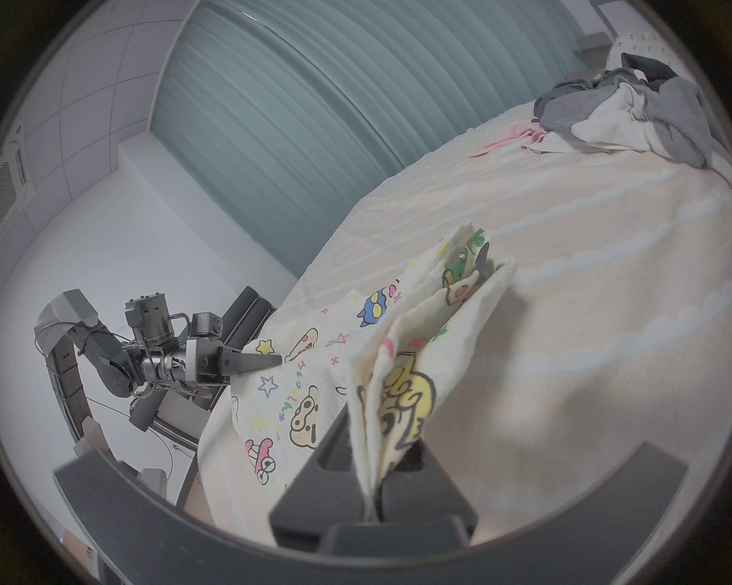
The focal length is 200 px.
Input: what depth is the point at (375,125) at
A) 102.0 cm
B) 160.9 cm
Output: A) 102.0 cm
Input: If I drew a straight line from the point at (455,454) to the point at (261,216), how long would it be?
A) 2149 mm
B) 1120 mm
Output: A) 2149 mm
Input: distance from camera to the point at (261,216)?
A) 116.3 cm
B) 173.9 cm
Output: B) 173.9 cm
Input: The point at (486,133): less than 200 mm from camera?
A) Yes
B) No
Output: B) No
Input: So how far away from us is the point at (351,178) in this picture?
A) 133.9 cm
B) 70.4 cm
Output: A) 133.9 cm
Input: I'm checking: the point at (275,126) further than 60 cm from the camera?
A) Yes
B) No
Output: A) Yes
